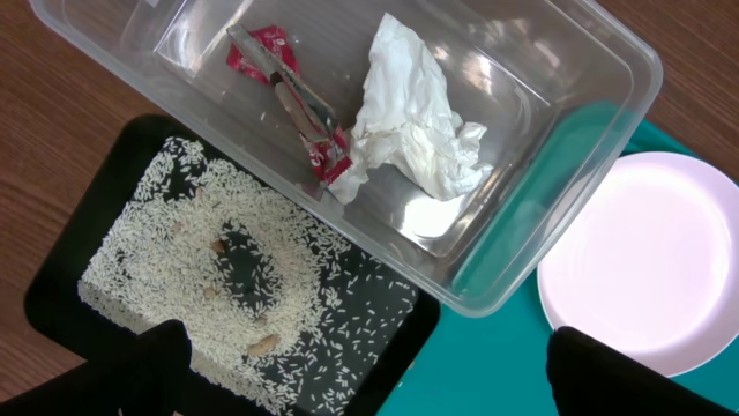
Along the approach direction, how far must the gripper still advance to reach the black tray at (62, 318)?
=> 15.7 cm forward.
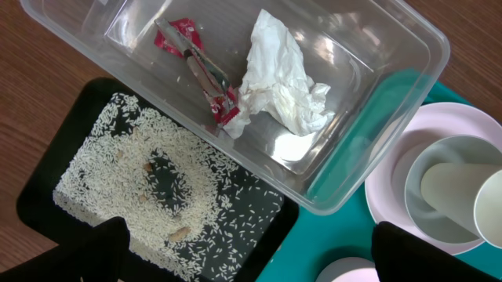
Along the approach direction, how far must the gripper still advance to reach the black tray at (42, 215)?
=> 16.7 cm forward.
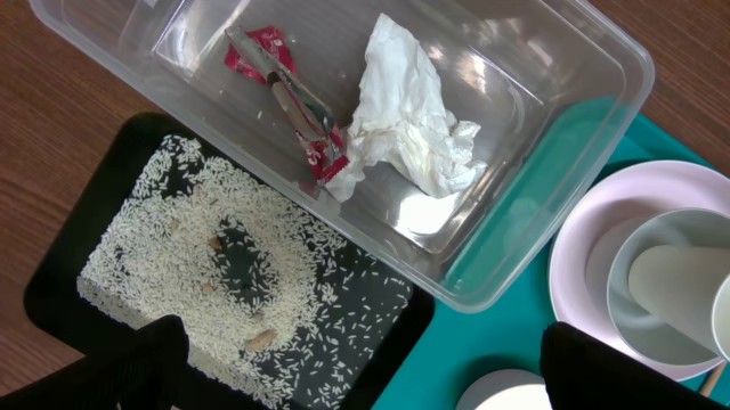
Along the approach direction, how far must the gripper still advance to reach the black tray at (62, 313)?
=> 16.8 cm forward.
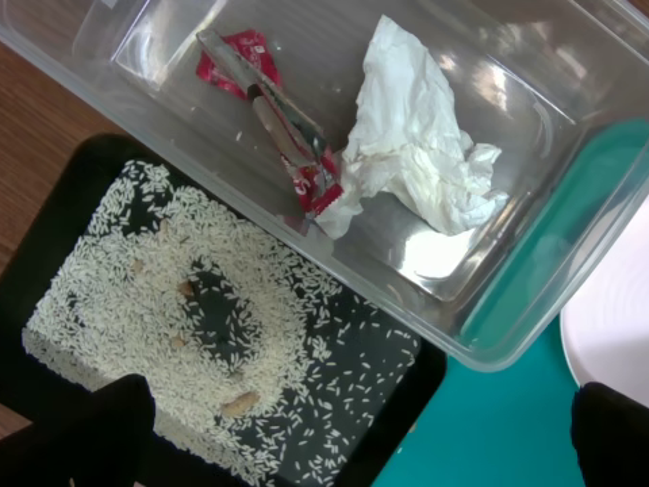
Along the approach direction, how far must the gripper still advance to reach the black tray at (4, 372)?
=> 15.6 cm forward.
